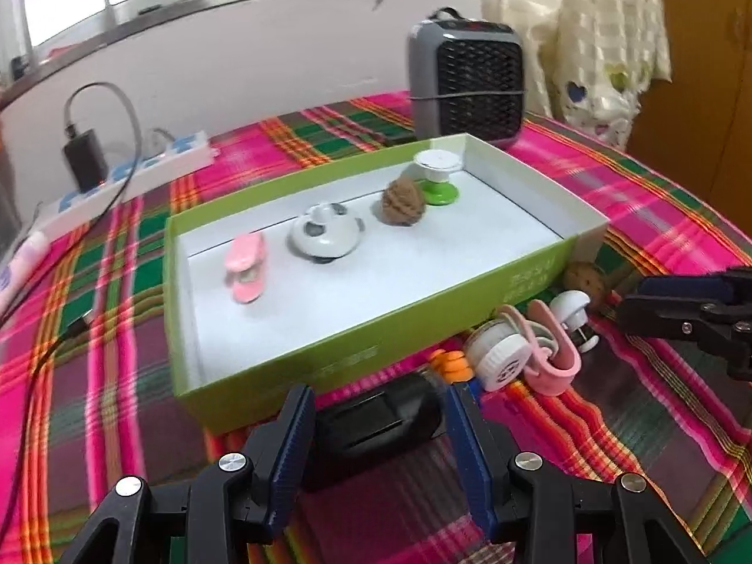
Q1. What is the position of the pink clip in millimeters, measured from the camera along the axes x forward, y left, z up?
A1. (179, 69, 16)

Q2. Camera-frame coordinates of the green-footed spool (x forward, y left, z up), in millimeters?
A2. (241, -41, 86)

Q3. xyz of the walnut relative to the camera, in millimeters, axes x forward, y left, z up.
A3. (220, -14, 62)

